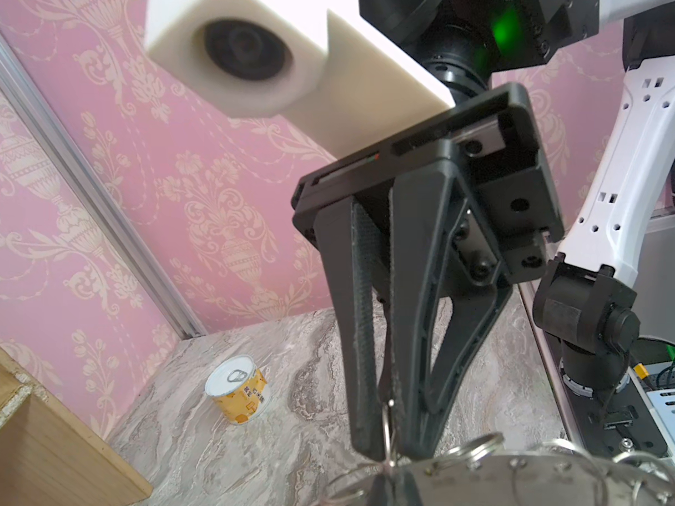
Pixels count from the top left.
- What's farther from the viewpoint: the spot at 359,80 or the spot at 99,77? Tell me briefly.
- The spot at 99,77, by depth.
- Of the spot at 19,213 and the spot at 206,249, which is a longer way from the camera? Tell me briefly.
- I'd go with the spot at 206,249.
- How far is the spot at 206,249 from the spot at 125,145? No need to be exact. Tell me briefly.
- About 22 centimeters.
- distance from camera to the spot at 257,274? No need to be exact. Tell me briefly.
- It's 83 centimeters away.
